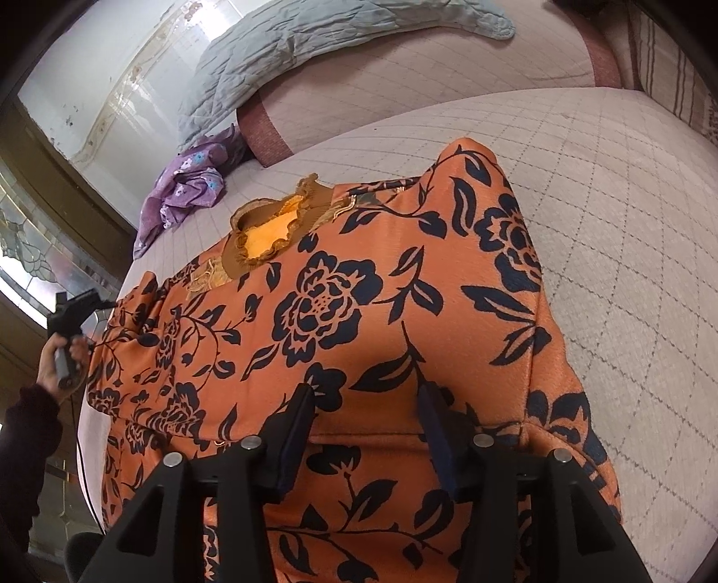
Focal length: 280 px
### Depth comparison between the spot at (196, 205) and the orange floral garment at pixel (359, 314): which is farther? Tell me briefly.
Farther: the spot at (196, 205)

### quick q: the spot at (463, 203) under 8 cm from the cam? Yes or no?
No.

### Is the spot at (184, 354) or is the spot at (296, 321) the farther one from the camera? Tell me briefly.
Farther: the spot at (184, 354)

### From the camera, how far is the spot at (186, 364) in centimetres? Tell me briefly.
It's about 21.7 cm away.

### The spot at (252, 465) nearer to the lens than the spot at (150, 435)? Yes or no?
Yes.

